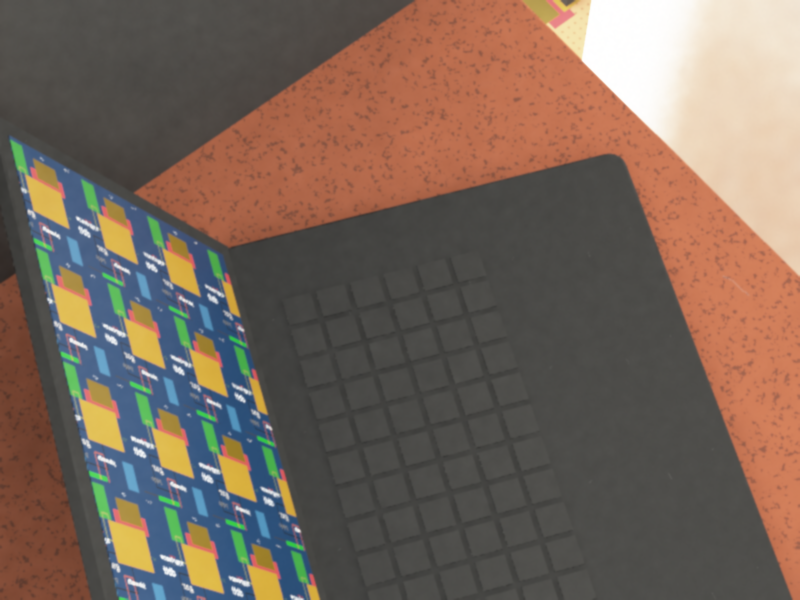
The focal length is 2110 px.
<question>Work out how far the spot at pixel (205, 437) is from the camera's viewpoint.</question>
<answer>40.3in or so.</answer>
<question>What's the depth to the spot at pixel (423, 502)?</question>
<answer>Roughly 43.0in from the viewpoint.</answer>
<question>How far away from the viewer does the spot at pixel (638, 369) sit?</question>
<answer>Somewhere near 44.3in.</answer>
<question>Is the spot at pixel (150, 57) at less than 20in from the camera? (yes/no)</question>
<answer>No.</answer>
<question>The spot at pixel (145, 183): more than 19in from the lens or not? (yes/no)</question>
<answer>Yes.</answer>
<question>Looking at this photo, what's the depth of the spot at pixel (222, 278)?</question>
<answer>About 44.4in from the camera.</answer>
